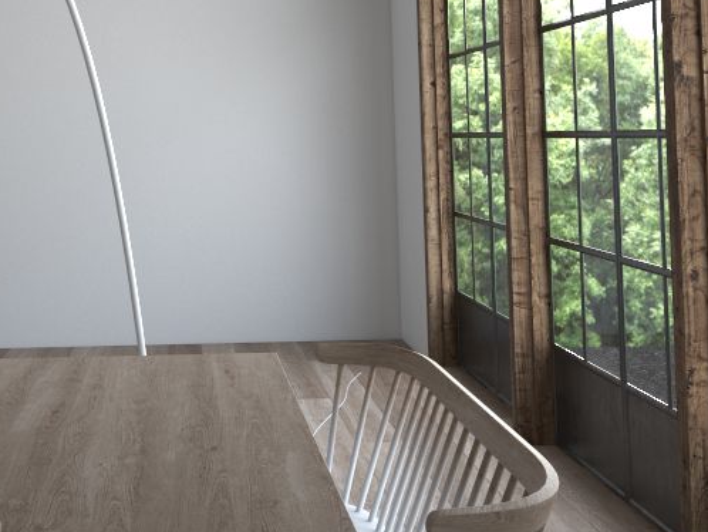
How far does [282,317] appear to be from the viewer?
26.5 ft

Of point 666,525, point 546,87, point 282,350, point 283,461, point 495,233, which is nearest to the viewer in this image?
point 283,461

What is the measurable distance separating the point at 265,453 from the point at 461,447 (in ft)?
1.25

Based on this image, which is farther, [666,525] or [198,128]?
[198,128]

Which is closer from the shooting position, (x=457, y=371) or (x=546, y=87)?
(x=546, y=87)

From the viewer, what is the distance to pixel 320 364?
7.29m

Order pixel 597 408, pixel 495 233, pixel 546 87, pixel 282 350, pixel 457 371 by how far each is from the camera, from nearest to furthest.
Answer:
pixel 597 408 < pixel 546 87 < pixel 495 233 < pixel 457 371 < pixel 282 350

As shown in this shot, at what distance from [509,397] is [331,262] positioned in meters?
2.15

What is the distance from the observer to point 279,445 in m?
2.31

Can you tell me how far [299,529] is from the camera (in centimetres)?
184

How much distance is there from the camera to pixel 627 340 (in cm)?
457

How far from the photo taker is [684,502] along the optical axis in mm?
3770

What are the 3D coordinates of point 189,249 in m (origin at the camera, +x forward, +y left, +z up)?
(7.94, 1.02, 0.09)

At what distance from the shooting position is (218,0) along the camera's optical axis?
7.80 meters

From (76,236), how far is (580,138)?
12.8 feet

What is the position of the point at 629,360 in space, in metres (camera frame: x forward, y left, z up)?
(4.57, -0.92, -0.31)

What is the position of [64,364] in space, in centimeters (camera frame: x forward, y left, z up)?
(309, 71, -25)

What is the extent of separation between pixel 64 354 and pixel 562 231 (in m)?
3.57

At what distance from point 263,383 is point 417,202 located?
4.63m

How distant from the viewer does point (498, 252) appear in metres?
6.24

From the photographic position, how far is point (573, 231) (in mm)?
5075

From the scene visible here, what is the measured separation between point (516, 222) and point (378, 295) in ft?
9.17

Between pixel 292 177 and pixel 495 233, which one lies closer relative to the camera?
pixel 495 233
